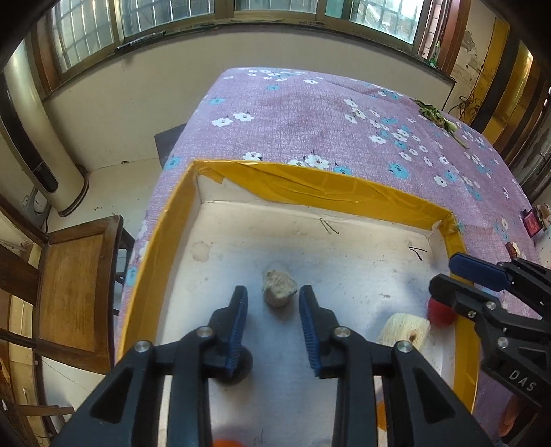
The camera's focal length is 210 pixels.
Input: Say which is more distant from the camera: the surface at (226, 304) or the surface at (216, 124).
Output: The surface at (216, 124)
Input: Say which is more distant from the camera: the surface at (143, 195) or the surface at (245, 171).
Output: The surface at (143, 195)
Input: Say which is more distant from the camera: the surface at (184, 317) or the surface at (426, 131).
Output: The surface at (426, 131)
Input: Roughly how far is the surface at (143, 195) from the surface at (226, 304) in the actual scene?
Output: ~127.8 centimetres
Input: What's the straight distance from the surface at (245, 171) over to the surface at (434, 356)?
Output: ~21.1 centimetres
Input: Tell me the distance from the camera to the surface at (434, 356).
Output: ~11.4 centimetres
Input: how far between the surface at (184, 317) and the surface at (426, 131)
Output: ~47.6 centimetres
